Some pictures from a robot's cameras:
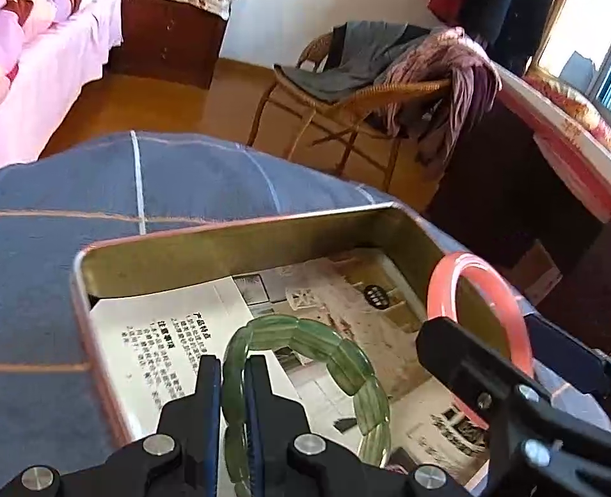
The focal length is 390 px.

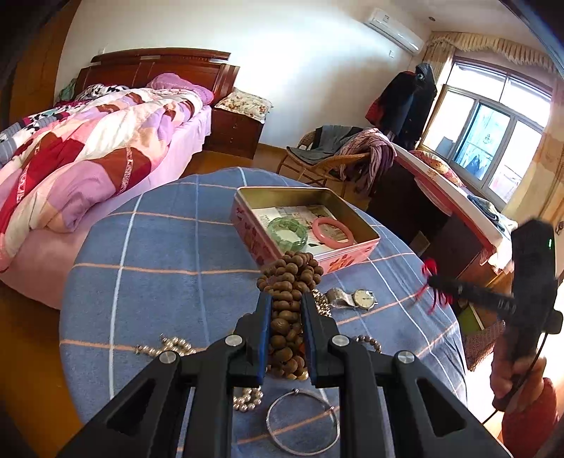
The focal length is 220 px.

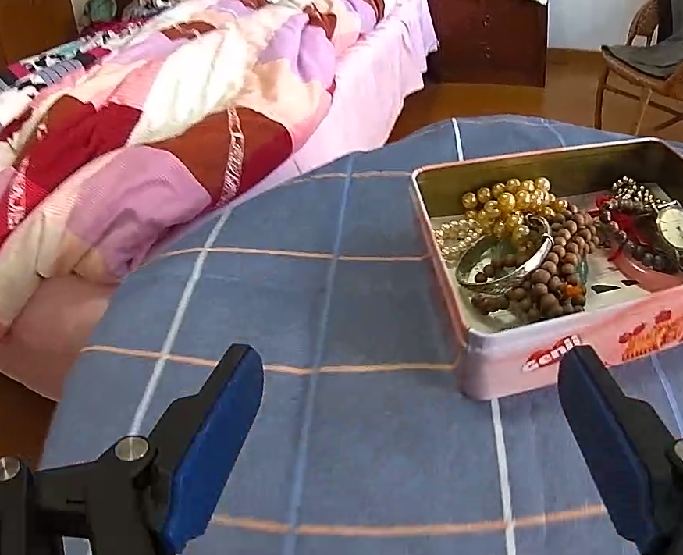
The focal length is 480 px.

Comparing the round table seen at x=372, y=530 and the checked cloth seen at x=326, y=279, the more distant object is the checked cloth.
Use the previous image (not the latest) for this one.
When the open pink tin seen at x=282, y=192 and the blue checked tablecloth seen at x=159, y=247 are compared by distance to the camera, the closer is the blue checked tablecloth.
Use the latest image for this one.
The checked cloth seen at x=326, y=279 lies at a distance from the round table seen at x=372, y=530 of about 16.0 centimeters.
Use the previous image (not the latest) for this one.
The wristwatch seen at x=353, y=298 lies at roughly 26.6 centimeters from the camera.
